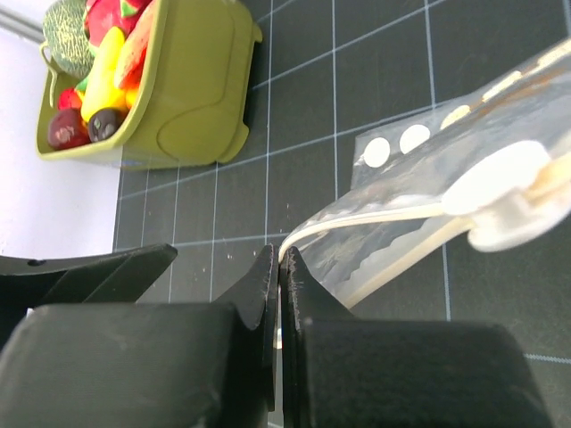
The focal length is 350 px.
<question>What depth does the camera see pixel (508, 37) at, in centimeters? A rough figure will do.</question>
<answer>Around 29 centimeters</answer>
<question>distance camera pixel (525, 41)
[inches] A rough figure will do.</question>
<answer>Around 11 inches</answer>
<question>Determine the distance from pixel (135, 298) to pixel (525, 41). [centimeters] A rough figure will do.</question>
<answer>Around 36 centimeters</answer>
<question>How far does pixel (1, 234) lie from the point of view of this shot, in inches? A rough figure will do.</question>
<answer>Around 24 inches</answer>
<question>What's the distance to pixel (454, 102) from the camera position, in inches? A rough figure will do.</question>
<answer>Around 12 inches</answer>
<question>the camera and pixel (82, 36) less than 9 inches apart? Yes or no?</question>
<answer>No</answer>
